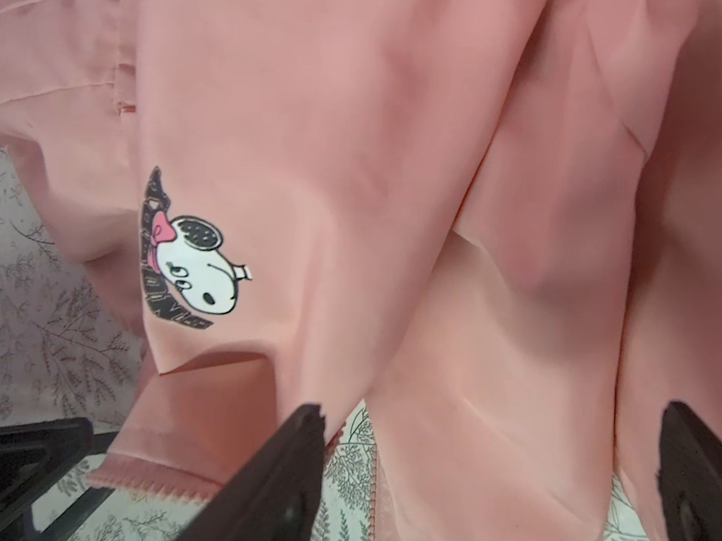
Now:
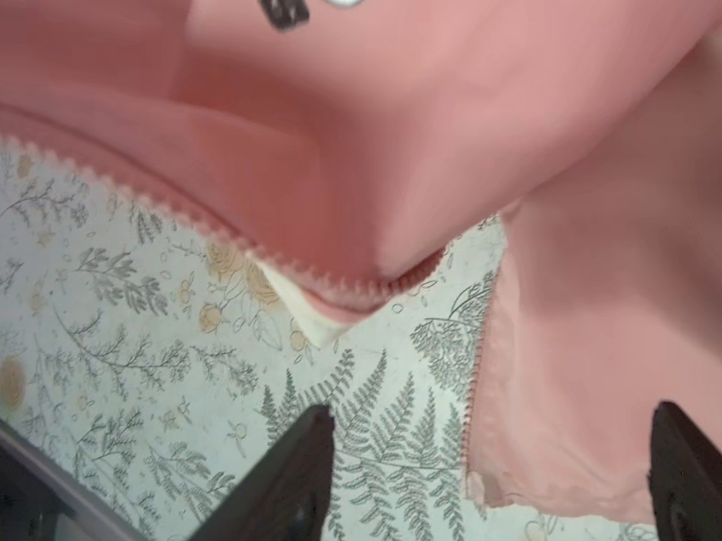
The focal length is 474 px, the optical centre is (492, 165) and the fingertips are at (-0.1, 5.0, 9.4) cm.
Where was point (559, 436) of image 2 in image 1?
[431, 539]
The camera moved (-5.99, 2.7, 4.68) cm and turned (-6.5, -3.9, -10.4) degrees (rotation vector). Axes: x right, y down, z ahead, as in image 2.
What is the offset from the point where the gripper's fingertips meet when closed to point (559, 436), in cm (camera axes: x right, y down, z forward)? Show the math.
Same point in image 1: (431, 539)
Lens distortion: small
With the camera's turn undone = (431, 539) rotated by (6.5, 3.9, 10.4) degrees = (411, 443)
Parallax in x = 411 - 559 = -148 px
Pixels from centre = 411 - 492 = -81 px
Depth = (focal length * move right - pixels from centre * move ahead) / parallax = (474 * (-5.99) - (-81) * 4.68) / (-148) = (-2839.26 - (-379.08)) / (-148) = -2460.18 / (-148) = 16.6 cm
Right of the camera: about 2.4 cm
Down from the camera: about 8.9 cm
From the fingertips = (right, down, depth) - fingertips = (2.4, 8.9, 16.6) - (-0.1, 5.0, 9.4) = (2.5, 3.9, 7.2) cm
Between the fingers? no
